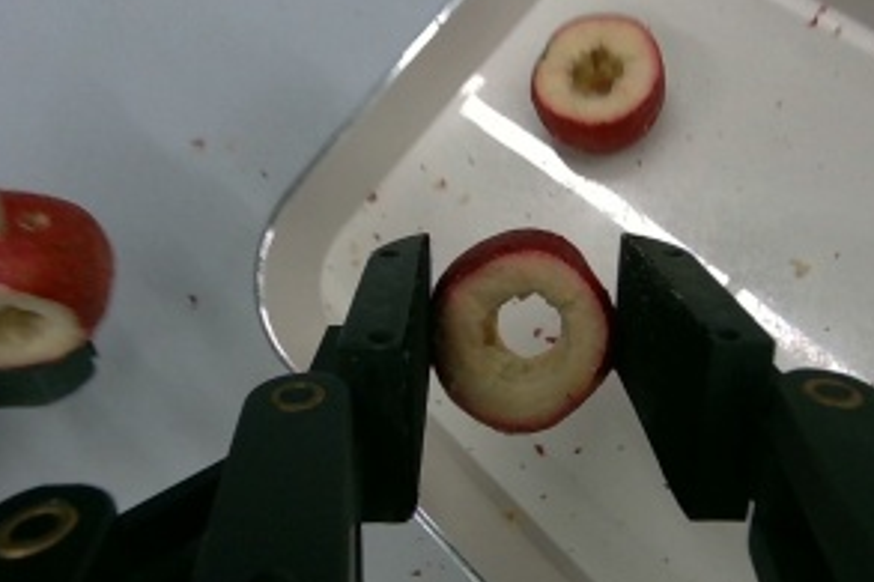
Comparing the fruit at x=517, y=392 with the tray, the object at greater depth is the tray.
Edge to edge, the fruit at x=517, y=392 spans 2.2 centimetres.
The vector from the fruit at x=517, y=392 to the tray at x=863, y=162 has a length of 10.2 centimetres.
